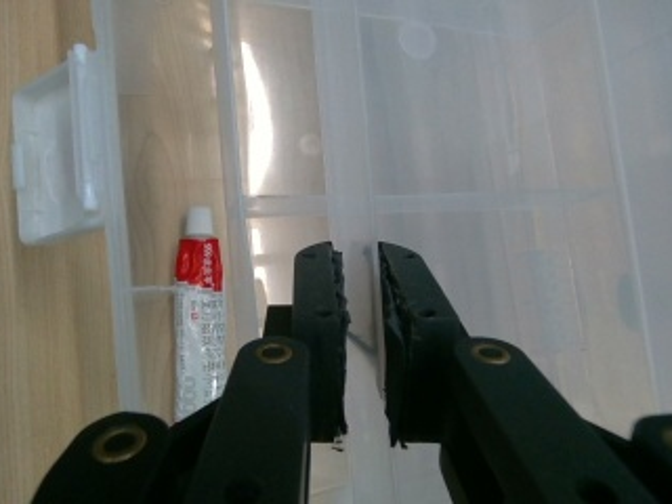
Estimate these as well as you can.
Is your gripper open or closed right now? My gripper is slightly open, with a narrow gap between its jaws.
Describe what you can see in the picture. Two black gripper jaws reach over a clear, divided plastic box on a wooden surface, with a red-and-white tube lying in a compartment on the left.
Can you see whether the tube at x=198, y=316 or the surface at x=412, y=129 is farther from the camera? The tube at x=198, y=316.
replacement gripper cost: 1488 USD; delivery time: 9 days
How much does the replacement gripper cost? 1488 USD
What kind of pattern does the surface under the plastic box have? Light wood grain
